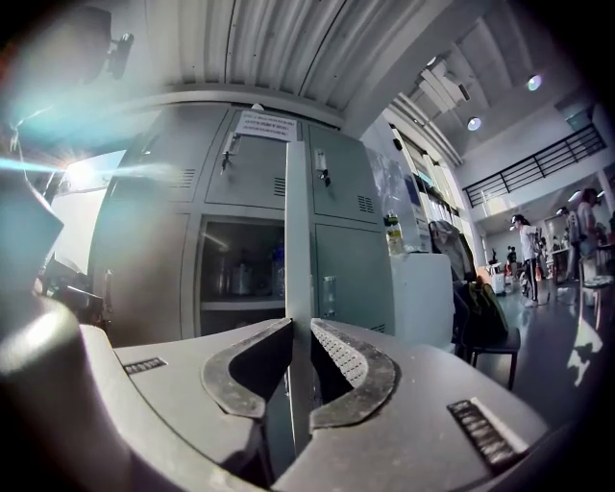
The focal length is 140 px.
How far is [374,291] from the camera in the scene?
429mm

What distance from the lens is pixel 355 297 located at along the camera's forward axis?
0.399 meters

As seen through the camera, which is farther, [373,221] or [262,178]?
[373,221]

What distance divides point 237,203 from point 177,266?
0.208m

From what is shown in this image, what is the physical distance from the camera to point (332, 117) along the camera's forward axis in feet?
3.934

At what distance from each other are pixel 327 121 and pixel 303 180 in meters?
1.677

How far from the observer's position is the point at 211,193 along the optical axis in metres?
0.323

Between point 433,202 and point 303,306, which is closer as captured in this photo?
point 303,306

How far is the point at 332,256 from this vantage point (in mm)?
401

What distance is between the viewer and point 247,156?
381 mm

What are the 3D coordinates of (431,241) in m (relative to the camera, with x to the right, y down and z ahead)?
(1.613, -0.050, 1.518)

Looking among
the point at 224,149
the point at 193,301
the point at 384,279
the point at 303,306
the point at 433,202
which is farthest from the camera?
the point at 433,202

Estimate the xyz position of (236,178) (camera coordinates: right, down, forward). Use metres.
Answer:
(-0.187, -0.184, 0.355)

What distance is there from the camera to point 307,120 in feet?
4.036

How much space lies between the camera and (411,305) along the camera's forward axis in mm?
427

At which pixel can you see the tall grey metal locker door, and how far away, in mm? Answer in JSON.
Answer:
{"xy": [299, 192], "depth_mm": 126}

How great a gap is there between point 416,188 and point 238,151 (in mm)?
2240

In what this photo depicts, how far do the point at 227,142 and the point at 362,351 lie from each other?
55.5 centimetres
